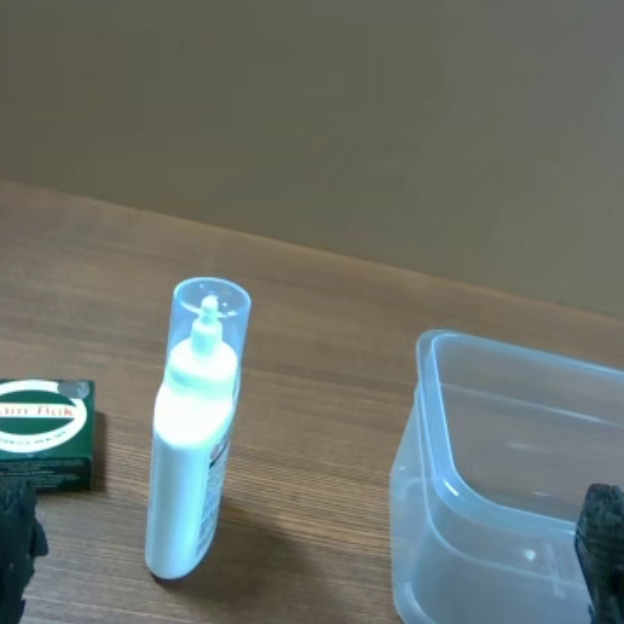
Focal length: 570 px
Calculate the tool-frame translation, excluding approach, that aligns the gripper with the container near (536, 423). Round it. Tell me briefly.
Go 13 cm to the right and 13 cm down.
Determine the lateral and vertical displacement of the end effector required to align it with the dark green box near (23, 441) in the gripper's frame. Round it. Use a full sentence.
It's 14 cm to the left and 11 cm down in the gripper's frame.
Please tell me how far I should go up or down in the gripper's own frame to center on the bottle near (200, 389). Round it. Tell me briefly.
It's 5 cm down in the gripper's frame.
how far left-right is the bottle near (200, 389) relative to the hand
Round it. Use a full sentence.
The left-right offset of the bottle near (200, 389) with respect to the end effector is 4 cm to the left.
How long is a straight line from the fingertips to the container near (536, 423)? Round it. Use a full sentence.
The distance from the fingertips to the container near (536, 423) is 27 cm.
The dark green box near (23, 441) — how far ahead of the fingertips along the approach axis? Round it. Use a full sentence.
The dark green box near (23, 441) lies ahead of the gripper tips, along the gripper axis, by 15 cm.
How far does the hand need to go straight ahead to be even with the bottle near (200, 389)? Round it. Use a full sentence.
The forward offset of the bottle near (200, 389) from the gripper's fingertips along the approach axis is 11 cm.
